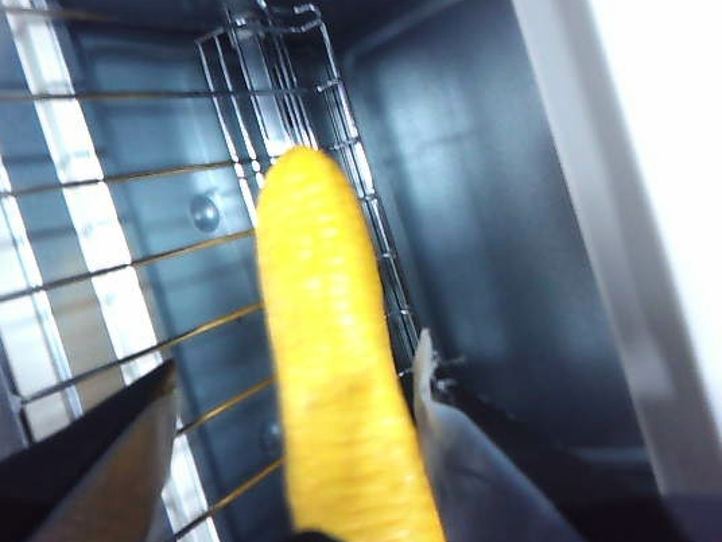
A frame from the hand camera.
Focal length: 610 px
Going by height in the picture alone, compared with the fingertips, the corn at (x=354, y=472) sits lower.
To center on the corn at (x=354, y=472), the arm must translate right.
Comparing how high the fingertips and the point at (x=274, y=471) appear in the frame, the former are higher.
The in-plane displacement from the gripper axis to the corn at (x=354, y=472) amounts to 0.5 in to the right and 1.4 in down.
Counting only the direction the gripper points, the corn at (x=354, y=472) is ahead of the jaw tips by 0.4 in.
